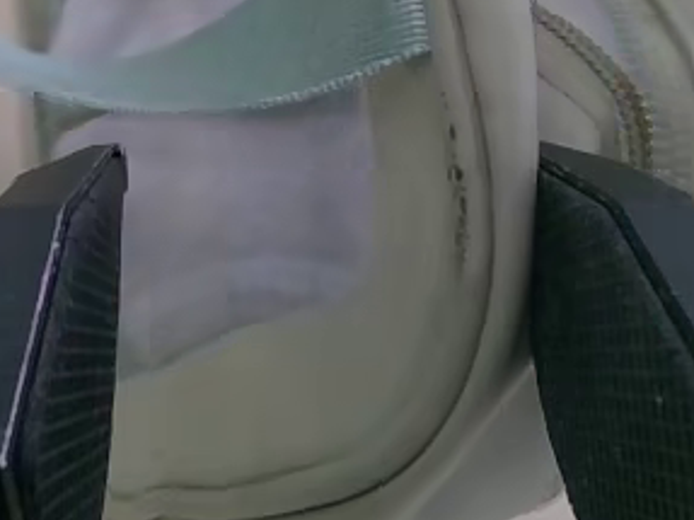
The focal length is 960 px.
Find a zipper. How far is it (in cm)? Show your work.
Pixel: (639, 129)
Edge pixels: (565, 18), (652, 157)
Span in the image = √((652 - 565)² + (157 - 18)²) = 164 px
Actual span ≈ 1.8 cm
Depth = focal length · actual span / span in the image = 960 · 1.8 / 164 = 10.5 cm
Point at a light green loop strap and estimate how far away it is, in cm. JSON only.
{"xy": [342, 10], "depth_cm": 9.6}
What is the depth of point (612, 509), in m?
0.073
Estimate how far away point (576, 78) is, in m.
0.104
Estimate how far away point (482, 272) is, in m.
0.087
